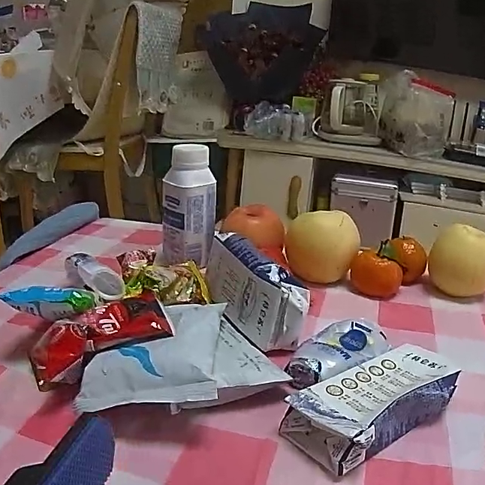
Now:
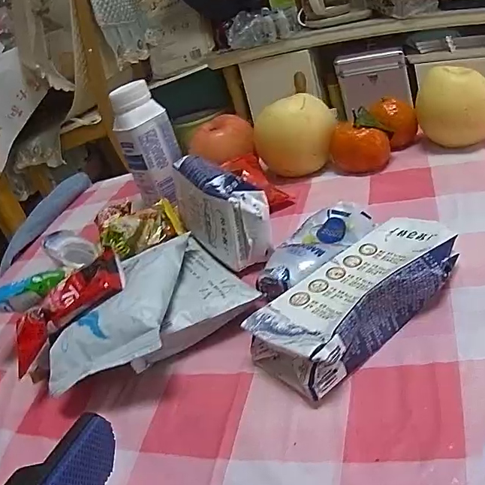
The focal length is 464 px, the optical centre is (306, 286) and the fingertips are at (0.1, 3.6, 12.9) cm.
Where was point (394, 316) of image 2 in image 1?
[405, 422]
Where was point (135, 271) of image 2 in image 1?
[183, 323]
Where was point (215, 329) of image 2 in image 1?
[245, 396]
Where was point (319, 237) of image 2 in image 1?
[341, 343]
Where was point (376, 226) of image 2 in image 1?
[392, 347]
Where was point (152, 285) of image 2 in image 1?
[204, 341]
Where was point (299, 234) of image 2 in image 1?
[323, 335]
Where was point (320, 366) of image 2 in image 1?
[355, 447]
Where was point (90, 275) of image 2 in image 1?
[135, 311]
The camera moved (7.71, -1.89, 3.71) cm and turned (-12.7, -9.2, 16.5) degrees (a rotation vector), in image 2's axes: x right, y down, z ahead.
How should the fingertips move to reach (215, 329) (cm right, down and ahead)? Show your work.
Same point in image 1: (245, 396)
Lens distortion: small
Without the rotation = (245, 396) rotated by (12.7, 9.2, -16.5) degrees = (338, 294)
Disparity in x = 338 − 215 = 123 px
Pixels from centre = 338 − 306 = 32 px
Depth = (focal length × move right − pixels from centre × move ahead) / disparity = (464 × 7.71 − 32 × 3.71) / 123 = (3577.44 − 118.72) / 123 = 3458.72 / 123 = 28.1 cm
Right of the camera = (x − centre x) × depth / focal length = (215 − 306) × 28.1 / 464 = -5.5 cm
Down from the camera = (y − centre y) × depth / focal length = (329 − 286) × 28.1 / 464 = 2.6 cm
Offset = (right, down, depth) − fingertips = (-5.5, 2.6, 28.1) − (0.1, 3.6, 12.9) = (-5.6, -1.0, 15.2) cm
Between the fingers? no
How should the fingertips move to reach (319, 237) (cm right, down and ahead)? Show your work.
Same point in image 1: (341, 343)
Lens distortion: small
Without the rotation = (341, 343) rotated by (12.7, 9.2, -16.5) degrees = (417, 217)
Disparity in x = 417 − 319 = 98 px
Pixels from centre = 417 − 306 = 111 px
Depth = (focal length × move right − pixels from centre × move ahead) / disparity = (464 × 7.71 − 111 × 3.71) / 98 = (3577.44 − 411.81) / 98 = 3165.63 / 98 = 32.3 cm
Right of the camera = (x − centre x) × depth / focal length = (319 − 306) × 32.3 / 464 = 0.9 cm
Down from the camera = (y − centre y) × depth / focal length = (237 − 286) × 32.3 / 464 = -3.4 cm
Offset = (right, down, depth) − fingertips = (0.9, -3.4, 32.3) − (0.1, 3.6, 12.9) = (0.8, -7.0, 19.4) cm
Between the fingers? no
